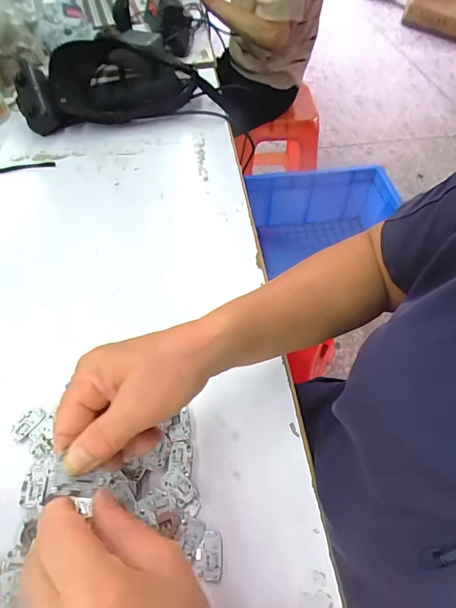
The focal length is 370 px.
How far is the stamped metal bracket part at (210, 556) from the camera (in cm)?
27.3
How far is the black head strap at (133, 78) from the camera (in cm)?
62.3
